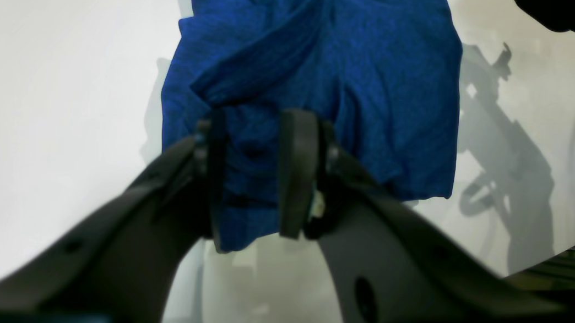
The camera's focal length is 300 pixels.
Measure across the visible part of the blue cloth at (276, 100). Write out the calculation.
Actual size ≈ 16.9 cm
Opposite edges: (161, 100), (458, 100)
Apparent size = 458 - 161 = 297 px
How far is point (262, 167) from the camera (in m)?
0.145
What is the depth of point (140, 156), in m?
0.164
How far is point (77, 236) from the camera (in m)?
0.061
